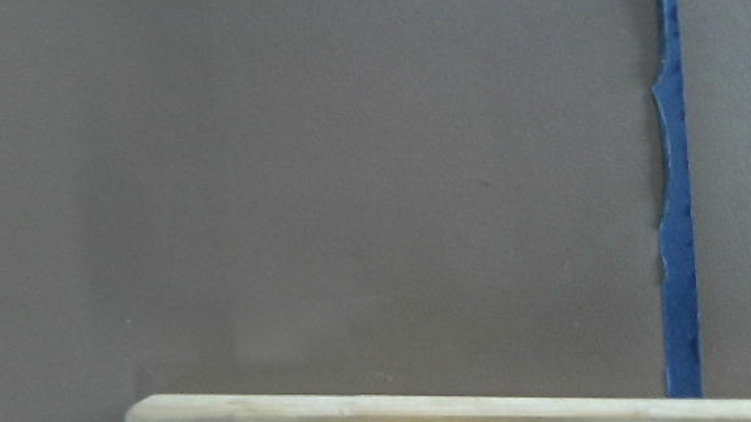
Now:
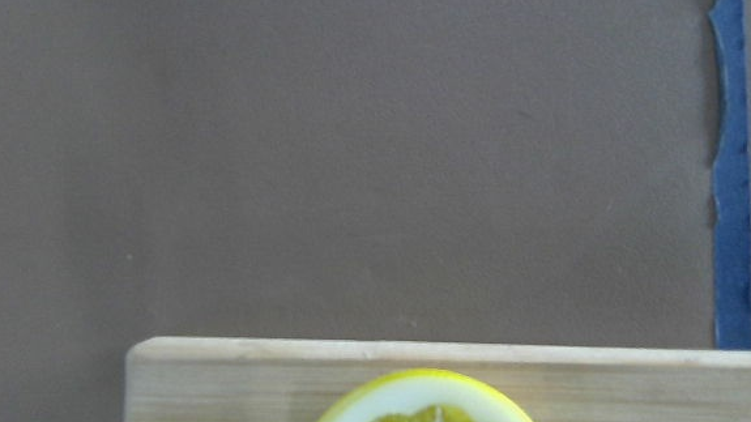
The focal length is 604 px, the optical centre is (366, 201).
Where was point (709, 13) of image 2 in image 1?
[652, 88]
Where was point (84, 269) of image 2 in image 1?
[86, 333]
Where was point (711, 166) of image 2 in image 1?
[657, 228]
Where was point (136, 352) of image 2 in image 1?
[135, 411]
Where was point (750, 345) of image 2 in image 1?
[699, 392]
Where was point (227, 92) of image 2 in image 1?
[215, 167]
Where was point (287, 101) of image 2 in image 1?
[270, 174]
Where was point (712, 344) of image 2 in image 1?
[664, 392]
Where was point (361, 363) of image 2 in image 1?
[339, 419]
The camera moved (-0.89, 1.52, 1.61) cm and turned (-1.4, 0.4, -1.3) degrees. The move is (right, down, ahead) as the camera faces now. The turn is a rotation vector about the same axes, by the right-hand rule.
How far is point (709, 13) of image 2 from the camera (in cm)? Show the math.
In image 1: (652, 88)
Lens distortion: small
Without the rotation = (652, 88) rotated by (1.4, -0.4, 1.3) degrees = (651, 80)
Disparity in y = 80 - 13 = 67 px
Pixels from centre = 80 - 201 = -121 px
Depth = (focal length * move down - pixels from centre * move ahead) / disparity = (604 * 1.52 - (-121) * 1.61) / 67 = (918.08 - (-194.81)) / 67 = 1112.89 / 67 = 16.6 cm
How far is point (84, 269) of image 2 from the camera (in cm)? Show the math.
In image 1: (86, 333)
Lens distortion: small
Without the rotation = (86, 333) rotated by (1.4, -0.4, 1.3) degrees = (79, 312)
Disparity in y = 312 - 269 = 43 px
Pixels from centre = 312 - 201 = 111 px
Depth = (focal length * move down - pixels from centre * move ahead) / disparity = (604 * 1.52 - 111 * 1.61) / 43 = (918.08 - 178.71) / 43 = 739.37 / 43 = 17.2 cm
